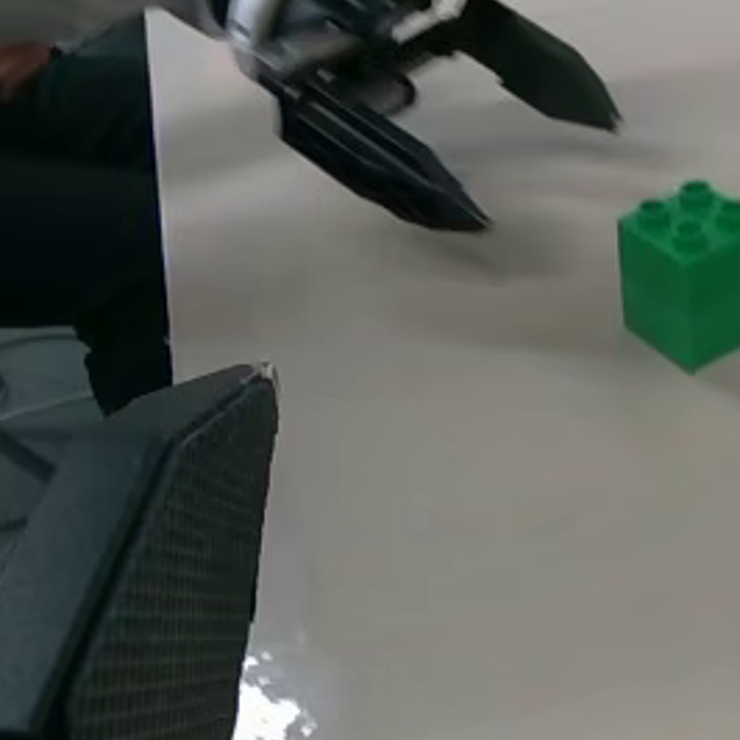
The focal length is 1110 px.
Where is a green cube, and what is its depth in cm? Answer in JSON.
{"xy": [694, 246], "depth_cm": 27.9}
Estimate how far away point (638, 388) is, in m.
0.293
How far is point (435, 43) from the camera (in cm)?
40.5
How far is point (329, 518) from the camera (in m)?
0.265
